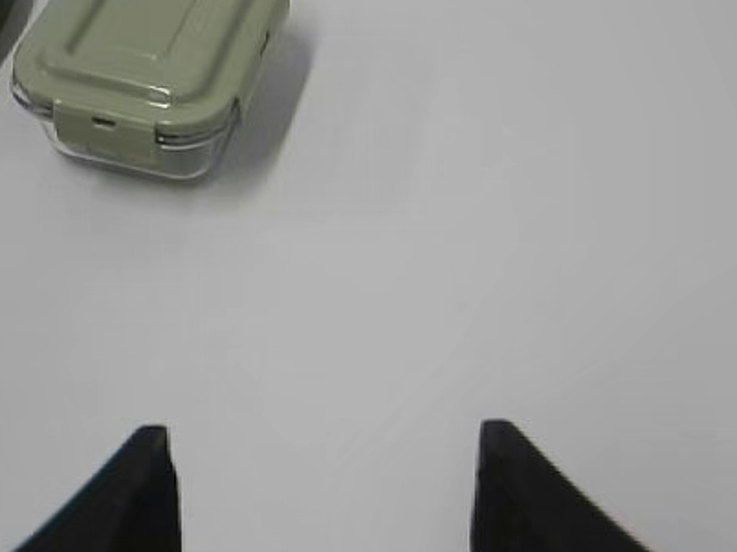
range the surface at (x=671, y=19) to the surface at (x=316, y=35): 8.3 in.
estimated depth of the surface at (x=527, y=433): 14.8 in.
point-to-point distance the surface at (x=671, y=424)–the surface at (x=426, y=433): 4.1 in.
